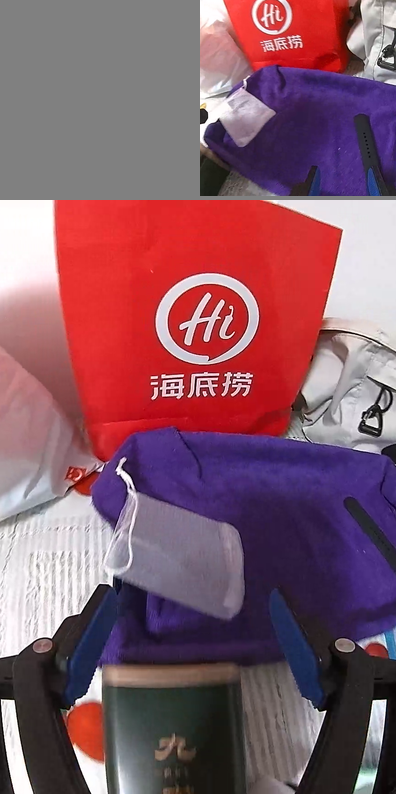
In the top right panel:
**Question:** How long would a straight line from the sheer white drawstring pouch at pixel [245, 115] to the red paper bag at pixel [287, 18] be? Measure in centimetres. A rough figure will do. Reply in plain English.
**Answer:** Looks like 19 centimeters.

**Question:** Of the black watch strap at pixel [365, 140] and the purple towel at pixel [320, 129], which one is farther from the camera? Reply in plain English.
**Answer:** The purple towel is deeper.

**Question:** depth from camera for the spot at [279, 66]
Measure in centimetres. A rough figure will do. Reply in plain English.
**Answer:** Estimated at 35 centimeters.

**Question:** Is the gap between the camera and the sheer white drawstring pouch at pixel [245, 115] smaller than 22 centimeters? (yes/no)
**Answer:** no

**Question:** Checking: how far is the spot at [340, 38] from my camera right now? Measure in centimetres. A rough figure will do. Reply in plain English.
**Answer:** Roughly 28 centimeters from the viewpoint.

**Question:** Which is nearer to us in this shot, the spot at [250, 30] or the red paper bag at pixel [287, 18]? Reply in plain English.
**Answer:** I'd say the red paper bag at pixel [287, 18].

